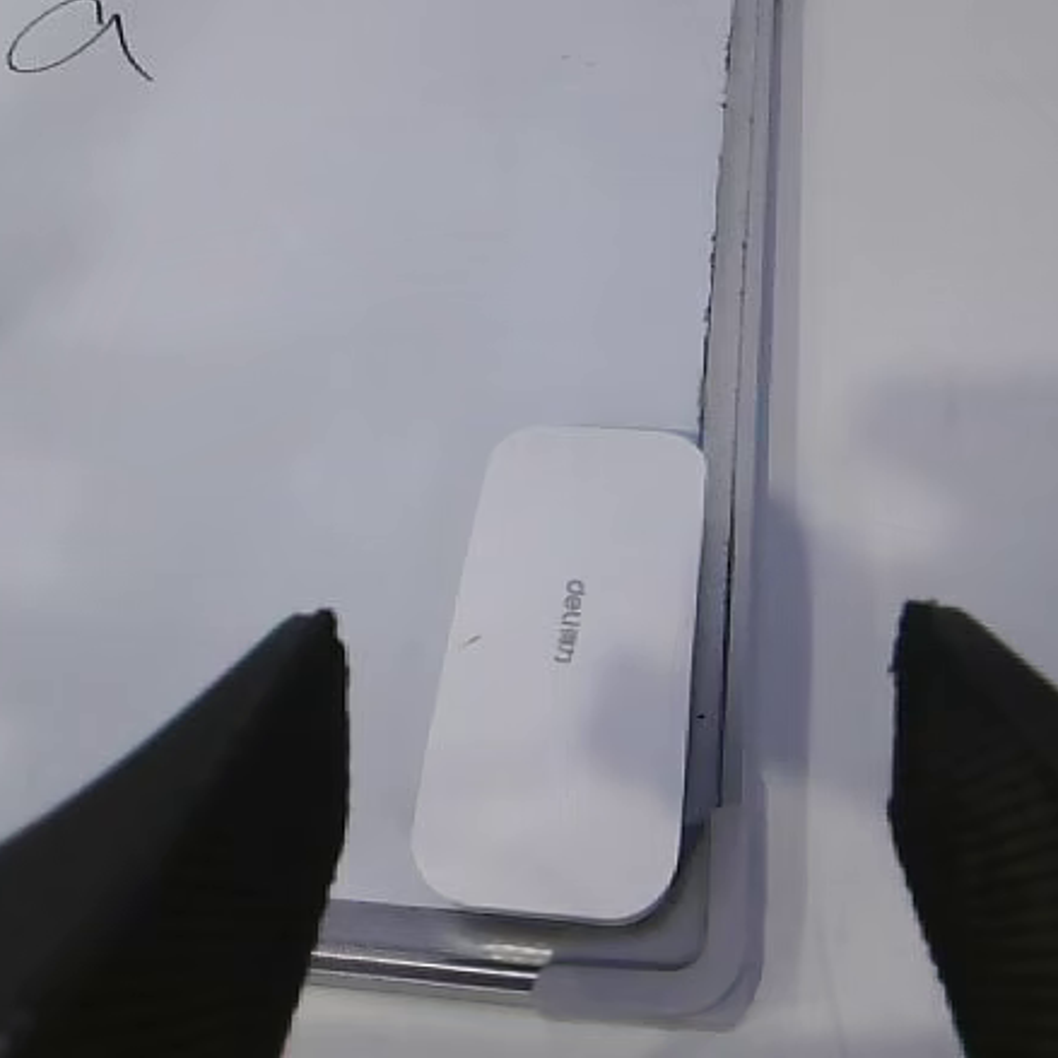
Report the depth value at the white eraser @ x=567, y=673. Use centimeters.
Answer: 29.2 centimeters.
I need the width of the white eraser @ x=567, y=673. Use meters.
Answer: 0.062 meters.
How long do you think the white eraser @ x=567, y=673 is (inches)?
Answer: 5.2 inches.
